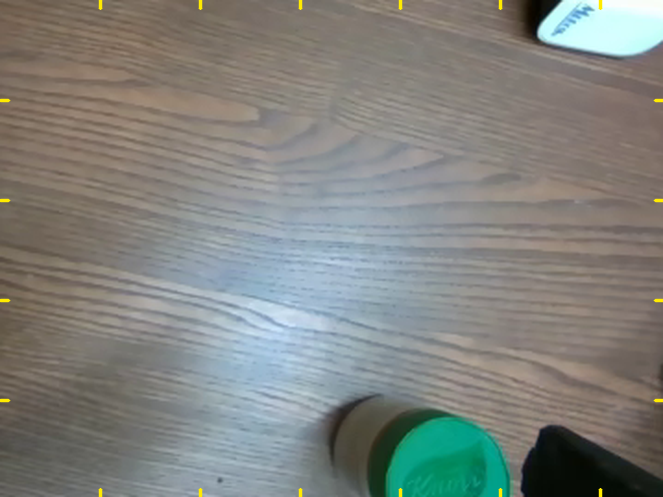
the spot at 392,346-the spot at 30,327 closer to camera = the spot at 30,327
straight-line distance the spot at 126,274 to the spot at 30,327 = 64 mm
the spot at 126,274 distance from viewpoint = 352 mm
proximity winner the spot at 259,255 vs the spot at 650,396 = the spot at 259,255
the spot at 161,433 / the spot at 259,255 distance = 123 mm
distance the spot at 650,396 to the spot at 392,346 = 187 mm
